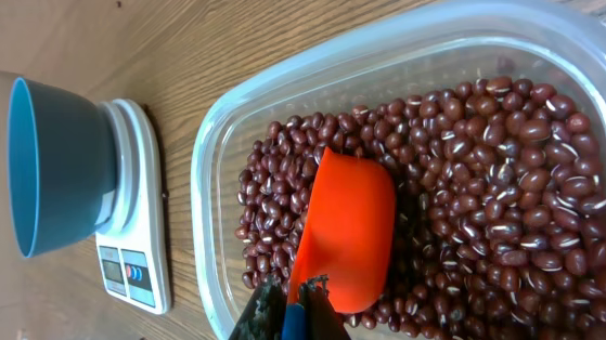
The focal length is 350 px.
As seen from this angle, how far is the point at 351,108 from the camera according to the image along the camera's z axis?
145 millimetres

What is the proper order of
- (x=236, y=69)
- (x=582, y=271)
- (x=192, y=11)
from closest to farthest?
(x=582, y=271) → (x=236, y=69) → (x=192, y=11)

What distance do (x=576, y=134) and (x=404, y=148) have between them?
2.02 inches

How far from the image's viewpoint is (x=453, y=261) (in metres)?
0.125

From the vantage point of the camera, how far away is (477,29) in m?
0.082

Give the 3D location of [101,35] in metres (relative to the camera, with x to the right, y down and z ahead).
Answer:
(-0.276, -0.185, 0.479)

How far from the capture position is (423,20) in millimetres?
87

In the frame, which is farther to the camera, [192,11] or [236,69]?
[192,11]

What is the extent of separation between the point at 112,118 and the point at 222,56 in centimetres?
13.8

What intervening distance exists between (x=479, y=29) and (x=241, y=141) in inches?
4.25

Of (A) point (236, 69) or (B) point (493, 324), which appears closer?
(B) point (493, 324)

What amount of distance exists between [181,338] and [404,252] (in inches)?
10.91

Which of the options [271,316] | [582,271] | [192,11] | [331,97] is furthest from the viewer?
[192,11]

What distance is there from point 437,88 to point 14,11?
0.772 meters

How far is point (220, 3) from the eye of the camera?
27.8 centimetres

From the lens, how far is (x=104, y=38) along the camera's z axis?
46.8 centimetres

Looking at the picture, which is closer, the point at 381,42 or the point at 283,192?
the point at 381,42

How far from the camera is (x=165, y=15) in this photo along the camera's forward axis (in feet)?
1.134

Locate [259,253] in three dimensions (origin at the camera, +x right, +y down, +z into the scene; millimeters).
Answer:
(-19, 38, 158)

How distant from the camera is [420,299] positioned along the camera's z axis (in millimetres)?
131

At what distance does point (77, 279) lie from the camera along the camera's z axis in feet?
1.869

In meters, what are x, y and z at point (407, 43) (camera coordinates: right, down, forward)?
(0.028, -0.034, 0.095)

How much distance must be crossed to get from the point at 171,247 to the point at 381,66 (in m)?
0.296
